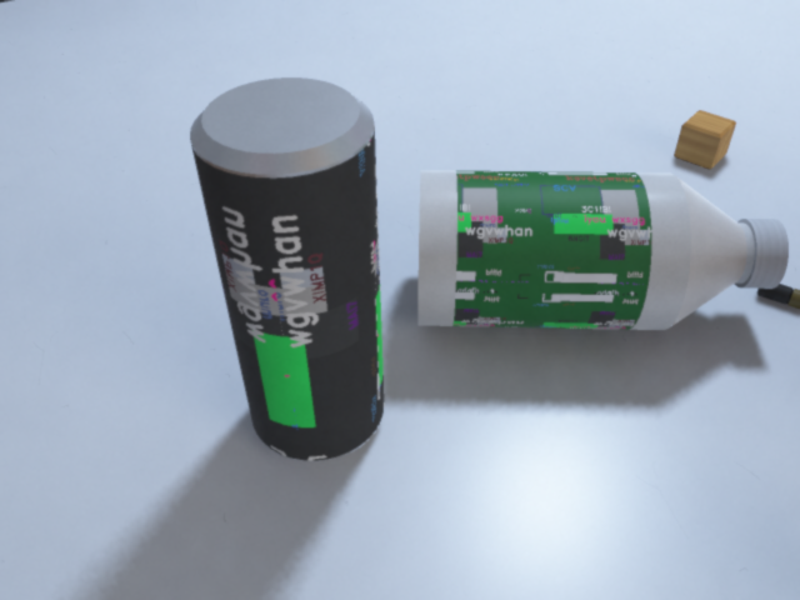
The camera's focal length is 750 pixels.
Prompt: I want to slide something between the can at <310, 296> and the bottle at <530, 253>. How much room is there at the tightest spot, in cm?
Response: 2.4

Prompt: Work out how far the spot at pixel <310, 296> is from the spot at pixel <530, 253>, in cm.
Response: 10.4

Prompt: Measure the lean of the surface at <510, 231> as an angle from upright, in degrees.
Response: 51

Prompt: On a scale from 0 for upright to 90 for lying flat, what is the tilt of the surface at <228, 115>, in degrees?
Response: 90

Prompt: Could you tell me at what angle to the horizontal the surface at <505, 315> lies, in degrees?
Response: 73

